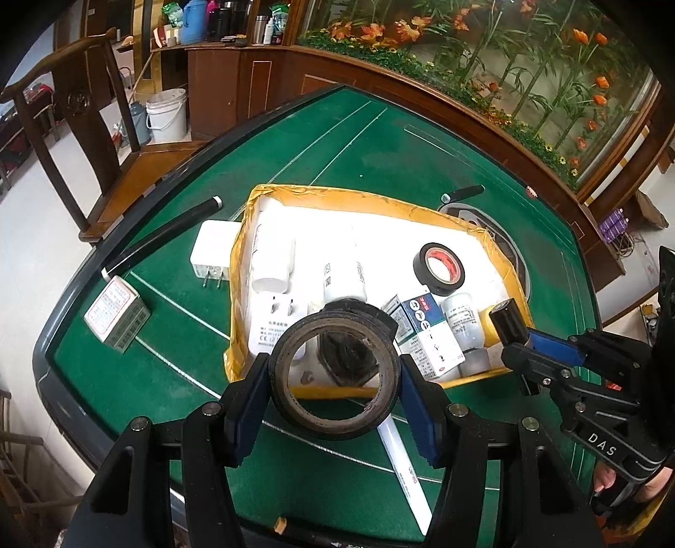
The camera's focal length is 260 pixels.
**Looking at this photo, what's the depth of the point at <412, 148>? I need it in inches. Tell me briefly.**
The distance between the lens and the point at <412, 148> is 16.1 in.

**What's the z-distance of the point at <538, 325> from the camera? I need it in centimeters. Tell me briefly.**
The point at <538, 325> has a depth from the camera of 27.2 cm.

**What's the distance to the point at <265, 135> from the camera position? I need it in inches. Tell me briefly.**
In this image, the depth of the point at <265, 135> is roughly 12.7 in.

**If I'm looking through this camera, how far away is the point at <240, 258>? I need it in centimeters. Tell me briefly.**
The point at <240, 258> sits 17.5 cm from the camera.

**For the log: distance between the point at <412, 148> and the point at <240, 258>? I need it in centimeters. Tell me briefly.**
The point at <412, 148> and the point at <240, 258> sit about 39.8 cm from each other.

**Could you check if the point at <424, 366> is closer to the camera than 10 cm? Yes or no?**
no

